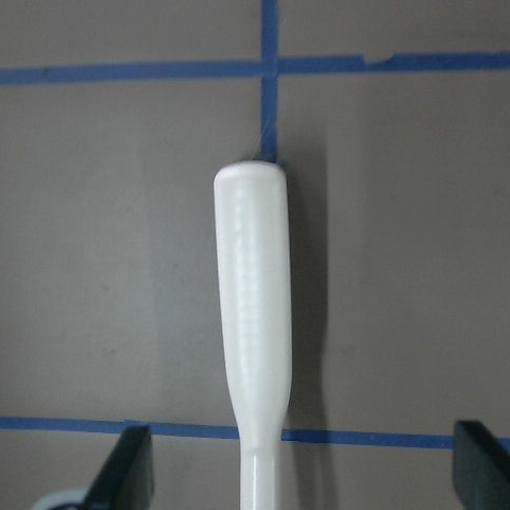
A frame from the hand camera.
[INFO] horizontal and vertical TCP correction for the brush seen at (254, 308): 0.7 inches to the left, then 0.8 inches up
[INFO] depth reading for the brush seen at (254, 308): 10.3 inches
